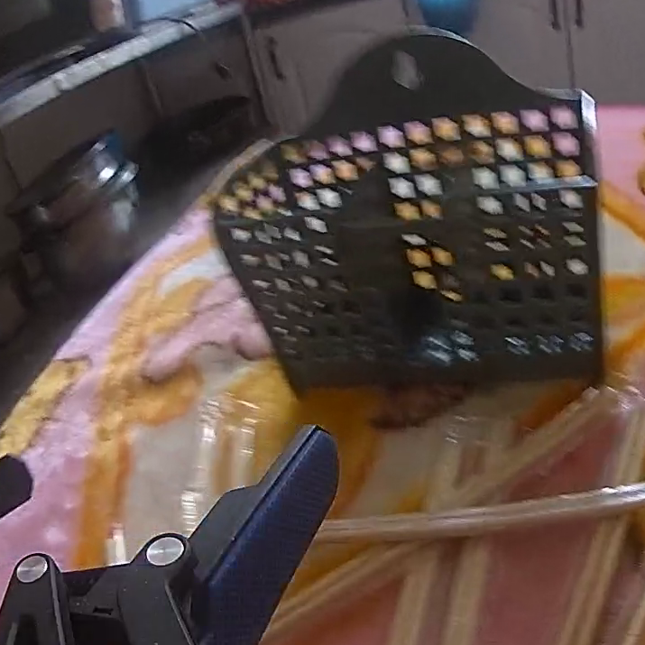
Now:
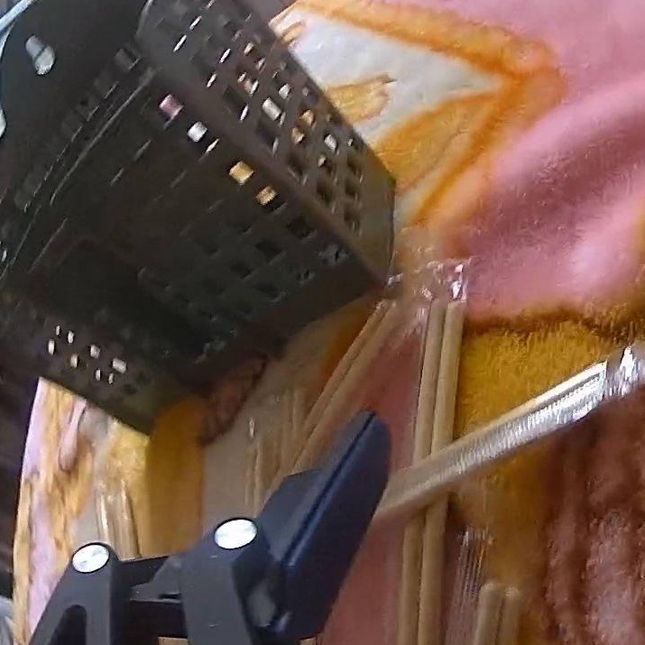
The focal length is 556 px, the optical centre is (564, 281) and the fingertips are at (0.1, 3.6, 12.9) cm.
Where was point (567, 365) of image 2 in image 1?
out of view
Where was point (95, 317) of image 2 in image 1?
[362, 288]
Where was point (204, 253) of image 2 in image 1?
[500, 297]
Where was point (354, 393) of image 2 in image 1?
[569, 438]
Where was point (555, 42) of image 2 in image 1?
out of view
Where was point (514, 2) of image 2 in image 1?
out of view
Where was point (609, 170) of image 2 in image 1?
out of view
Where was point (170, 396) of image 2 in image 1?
[351, 377]
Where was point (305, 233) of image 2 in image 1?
[576, 319]
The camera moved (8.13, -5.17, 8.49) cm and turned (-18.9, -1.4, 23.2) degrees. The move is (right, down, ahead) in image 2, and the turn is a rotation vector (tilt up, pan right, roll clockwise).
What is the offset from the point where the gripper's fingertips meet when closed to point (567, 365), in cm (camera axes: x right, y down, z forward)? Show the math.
In image 1: out of view, so can't triangulate
Estimated depth ≈ 14.0 cm
Right of the camera = (x - centre x) * depth / focal length = (567 - 564) * 14.0 / 556 = 0.1 cm
Down from the camera = (y - centre y) * depth / focal length = (365 - 281) * 14.0 / 556 = 2.1 cm
Offset = (right, down, depth) - fingertips = (0.1, 2.1, 14.0) - (0.1, 3.6, 12.9) = (0.0, -1.5, 1.1) cm
Between the fingers? maybe
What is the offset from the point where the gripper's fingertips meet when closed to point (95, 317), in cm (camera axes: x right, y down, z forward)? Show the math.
In image 1: (362, 288)
Lens distortion: too large to triangulate
Estimated depth ≈ 14.8 cm
Right of the camera ≈ -17.1 cm
Down from the camera ≈ 1.3 cm
Offset = (right, down, depth) - fingertips = (-17.1, 1.3, 14.8) - (0.1, 3.6, 12.9) = (-17.2, -2.3, 1.9) cm
Between the fingers? no
